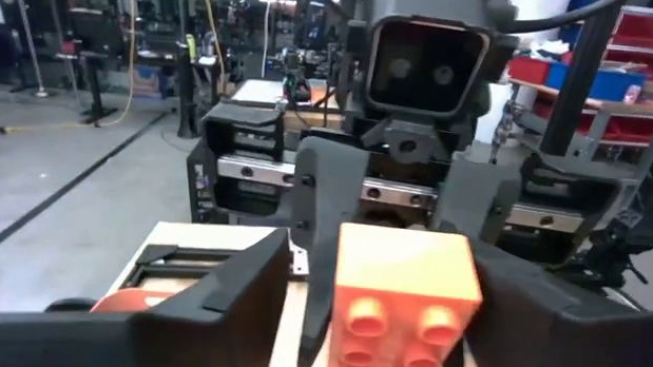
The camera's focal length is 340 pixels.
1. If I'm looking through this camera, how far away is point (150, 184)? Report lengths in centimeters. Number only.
289.5
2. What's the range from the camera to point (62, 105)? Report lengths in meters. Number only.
4.446
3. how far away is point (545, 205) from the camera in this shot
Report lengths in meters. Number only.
0.161
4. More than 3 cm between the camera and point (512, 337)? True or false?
true
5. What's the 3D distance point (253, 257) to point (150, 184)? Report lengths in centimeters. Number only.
317.4
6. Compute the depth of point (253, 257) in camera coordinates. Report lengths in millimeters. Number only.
83
